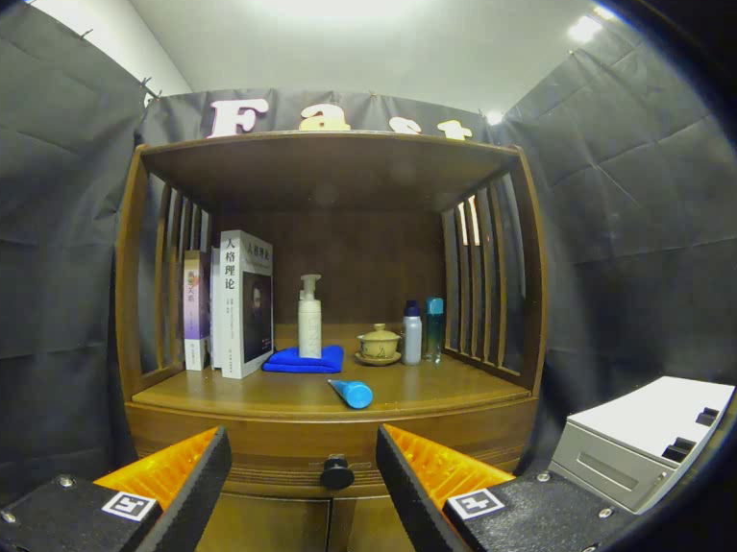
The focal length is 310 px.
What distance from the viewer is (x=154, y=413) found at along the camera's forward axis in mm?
270

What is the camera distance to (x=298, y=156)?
1.357ft

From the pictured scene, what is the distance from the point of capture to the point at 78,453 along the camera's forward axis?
47.5 cm

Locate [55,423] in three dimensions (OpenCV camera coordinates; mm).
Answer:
(-846, 474, 438)

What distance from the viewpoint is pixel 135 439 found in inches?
10.07

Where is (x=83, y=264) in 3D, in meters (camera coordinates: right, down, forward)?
(-0.862, -0.063, 0.673)

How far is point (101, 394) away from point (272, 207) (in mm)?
830

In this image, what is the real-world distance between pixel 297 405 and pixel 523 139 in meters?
1.63

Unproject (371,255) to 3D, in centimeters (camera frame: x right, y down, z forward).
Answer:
(0.8, -5.3, 71.7)

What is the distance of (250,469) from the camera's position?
10.93 inches

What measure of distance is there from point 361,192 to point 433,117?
117.3 centimetres

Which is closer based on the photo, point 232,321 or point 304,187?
point 232,321

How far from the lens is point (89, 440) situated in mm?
535

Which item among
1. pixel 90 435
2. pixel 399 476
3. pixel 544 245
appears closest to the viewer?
pixel 399 476

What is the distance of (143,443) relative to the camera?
0.26 m

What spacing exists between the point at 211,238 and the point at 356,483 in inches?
24.21

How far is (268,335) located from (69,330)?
2.139 feet

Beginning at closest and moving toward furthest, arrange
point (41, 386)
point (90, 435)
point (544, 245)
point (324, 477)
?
point (324, 477), point (544, 245), point (41, 386), point (90, 435)

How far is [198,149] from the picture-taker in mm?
338

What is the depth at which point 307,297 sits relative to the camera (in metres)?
0.59

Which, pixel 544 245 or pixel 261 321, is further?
pixel 261 321

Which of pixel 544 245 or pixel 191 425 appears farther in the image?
pixel 544 245

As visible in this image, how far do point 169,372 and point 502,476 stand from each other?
1.574 ft
